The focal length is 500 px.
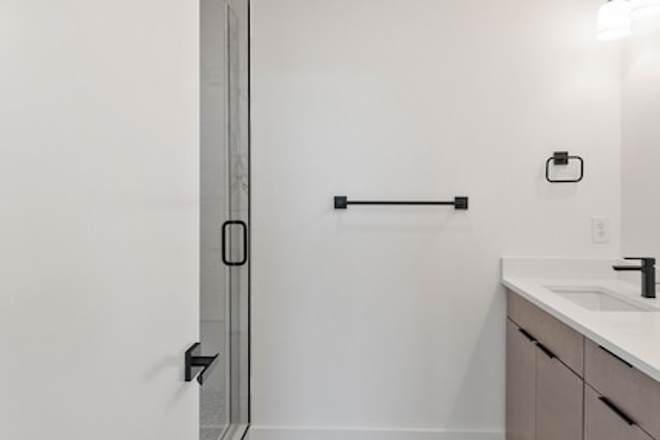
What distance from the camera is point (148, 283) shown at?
87 cm

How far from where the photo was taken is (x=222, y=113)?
221 cm

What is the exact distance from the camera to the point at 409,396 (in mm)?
2460

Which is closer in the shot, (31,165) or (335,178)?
(31,165)

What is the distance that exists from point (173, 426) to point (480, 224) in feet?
5.94

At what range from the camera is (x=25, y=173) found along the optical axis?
0.55 m

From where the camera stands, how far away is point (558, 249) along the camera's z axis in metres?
2.39

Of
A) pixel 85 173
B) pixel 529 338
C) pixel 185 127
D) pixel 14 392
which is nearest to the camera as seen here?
pixel 14 392

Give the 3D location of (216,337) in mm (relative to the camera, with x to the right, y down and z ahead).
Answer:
(-491, 508, 2217)

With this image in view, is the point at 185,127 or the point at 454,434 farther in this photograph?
the point at 454,434

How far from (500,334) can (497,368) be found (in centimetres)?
17

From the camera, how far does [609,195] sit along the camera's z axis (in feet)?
7.75

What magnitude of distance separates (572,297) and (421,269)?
69 cm

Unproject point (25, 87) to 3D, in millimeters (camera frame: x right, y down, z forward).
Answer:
(-330, -145, 551)

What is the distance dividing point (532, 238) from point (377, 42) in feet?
3.99

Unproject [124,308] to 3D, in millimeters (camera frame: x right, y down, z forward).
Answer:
(-315, 134, 784)

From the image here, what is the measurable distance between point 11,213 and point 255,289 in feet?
6.50

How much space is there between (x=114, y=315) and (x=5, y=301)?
232mm

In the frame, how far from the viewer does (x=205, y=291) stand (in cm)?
208

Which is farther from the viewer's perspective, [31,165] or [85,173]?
[85,173]

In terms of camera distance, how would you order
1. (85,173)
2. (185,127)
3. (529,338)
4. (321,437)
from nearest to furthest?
(85,173)
(185,127)
(529,338)
(321,437)

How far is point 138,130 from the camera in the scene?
818 millimetres

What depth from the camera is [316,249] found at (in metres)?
2.46
